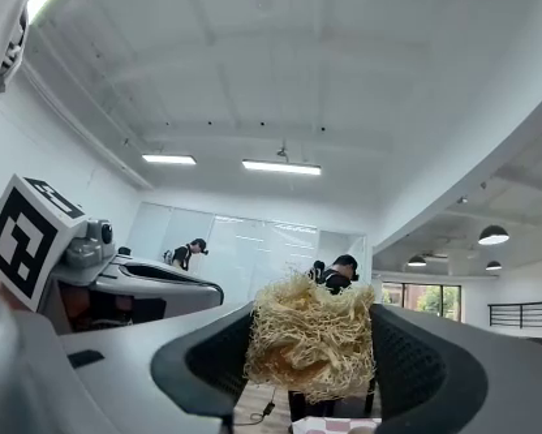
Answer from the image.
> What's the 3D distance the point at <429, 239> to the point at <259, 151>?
571.8 centimetres
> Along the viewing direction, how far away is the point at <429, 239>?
497.4 centimetres
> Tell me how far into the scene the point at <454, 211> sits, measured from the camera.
356.6 centimetres
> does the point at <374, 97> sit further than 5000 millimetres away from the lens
nope
